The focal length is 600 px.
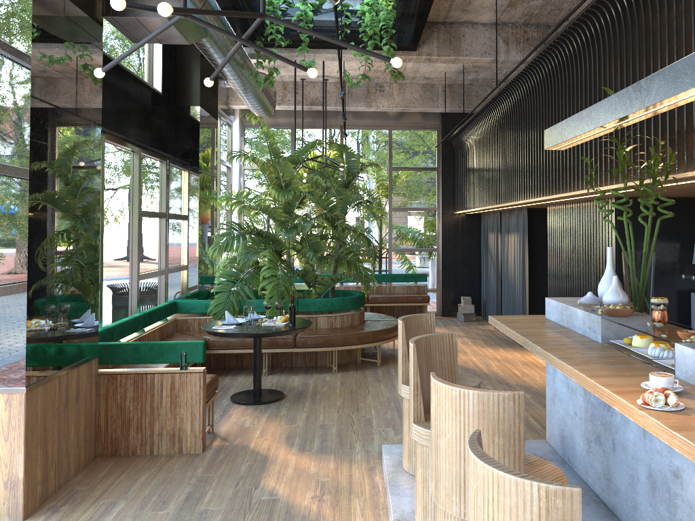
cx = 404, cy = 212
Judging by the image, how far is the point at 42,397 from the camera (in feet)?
12.3

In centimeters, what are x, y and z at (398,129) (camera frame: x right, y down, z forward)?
(-13, -166, 1210)

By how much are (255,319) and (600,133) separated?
13.8 ft

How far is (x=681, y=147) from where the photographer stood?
379 cm

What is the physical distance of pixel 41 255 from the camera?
12.3 ft

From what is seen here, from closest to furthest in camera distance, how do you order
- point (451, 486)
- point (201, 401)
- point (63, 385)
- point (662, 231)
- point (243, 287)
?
point (451, 486) → point (63, 385) → point (201, 401) → point (662, 231) → point (243, 287)

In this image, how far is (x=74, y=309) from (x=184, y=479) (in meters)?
1.40

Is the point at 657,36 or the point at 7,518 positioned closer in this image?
the point at 7,518

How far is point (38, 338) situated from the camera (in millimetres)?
3709

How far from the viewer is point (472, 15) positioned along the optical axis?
768 centimetres

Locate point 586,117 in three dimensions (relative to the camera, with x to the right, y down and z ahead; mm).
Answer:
(1124, -590, 3728)

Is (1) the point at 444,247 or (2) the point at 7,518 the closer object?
(2) the point at 7,518

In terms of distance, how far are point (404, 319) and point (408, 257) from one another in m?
7.99

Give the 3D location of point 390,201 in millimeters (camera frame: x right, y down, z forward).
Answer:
(-287, -223, 11995)

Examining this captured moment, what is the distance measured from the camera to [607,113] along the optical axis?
3429mm

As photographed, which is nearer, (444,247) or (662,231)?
(662,231)

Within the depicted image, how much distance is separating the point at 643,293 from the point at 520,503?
2587 mm

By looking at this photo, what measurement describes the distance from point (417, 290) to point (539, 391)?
18.5 feet

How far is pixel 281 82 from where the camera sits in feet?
36.3

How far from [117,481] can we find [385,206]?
8322mm

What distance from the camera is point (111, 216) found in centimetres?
594

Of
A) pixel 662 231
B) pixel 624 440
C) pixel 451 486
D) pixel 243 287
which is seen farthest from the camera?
pixel 243 287

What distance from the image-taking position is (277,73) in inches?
274
